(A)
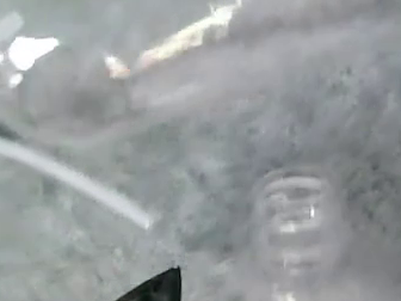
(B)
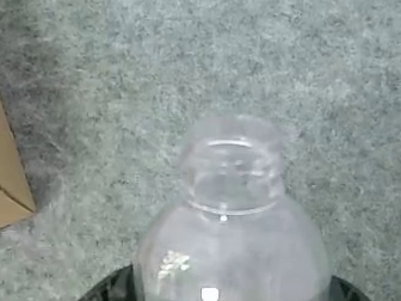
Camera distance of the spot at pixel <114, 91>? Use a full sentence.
Relative to the camera, the spot at pixel <114, 91> sits at a depth of 270mm.

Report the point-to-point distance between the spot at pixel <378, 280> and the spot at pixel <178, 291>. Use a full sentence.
The distance from the spot at pixel <378, 280> to the spot at pixel <178, 291> is 123mm.

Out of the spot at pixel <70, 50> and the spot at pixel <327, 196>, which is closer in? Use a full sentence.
Depth-wise, of the spot at pixel <70, 50> and the spot at pixel <327, 196>, the nearer is the spot at pixel <327, 196>.

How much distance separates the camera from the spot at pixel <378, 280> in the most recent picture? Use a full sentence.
In camera coordinates, the spot at pixel <378, 280> in the most recent picture has a depth of 223mm.

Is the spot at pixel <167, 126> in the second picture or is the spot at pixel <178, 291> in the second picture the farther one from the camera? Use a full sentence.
Out of the spot at pixel <167, 126> in the second picture and the spot at pixel <178, 291> in the second picture, the one further from the camera is the spot at pixel <167, 126> in the second picture.

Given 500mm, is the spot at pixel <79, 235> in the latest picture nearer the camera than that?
Yes.

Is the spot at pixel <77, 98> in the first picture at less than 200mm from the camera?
Yes.

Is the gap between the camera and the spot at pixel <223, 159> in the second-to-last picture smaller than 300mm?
Yes.

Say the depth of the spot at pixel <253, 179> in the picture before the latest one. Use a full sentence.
The spot at pixel <253, 179> in the picture before the latest one sits 133mm from the camera.

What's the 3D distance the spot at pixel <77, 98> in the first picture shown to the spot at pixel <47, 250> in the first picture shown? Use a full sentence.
Measured in 3D, the distance from the spot at pixel <77, 98> in the first picture shown to the spot at pixel <47, 250> in the first picture shown is 44mm.

